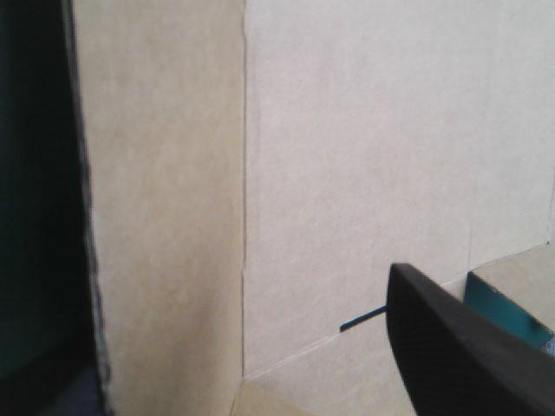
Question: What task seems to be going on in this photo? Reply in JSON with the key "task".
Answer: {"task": "reaching into or handling a cardboard box"}

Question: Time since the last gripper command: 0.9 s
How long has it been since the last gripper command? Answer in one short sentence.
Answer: It has been 0.9 s since the last gripper command.

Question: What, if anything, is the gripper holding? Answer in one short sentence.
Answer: The gripper doesn't appear to be holding anything.

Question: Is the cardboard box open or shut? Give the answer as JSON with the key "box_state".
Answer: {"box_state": "open"}

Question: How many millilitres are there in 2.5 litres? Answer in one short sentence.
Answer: There are 2500 millilitres in 2.5 litres.

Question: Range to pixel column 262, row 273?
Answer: Pixel column 262, row 273 sits about 19.2 centimeters away.

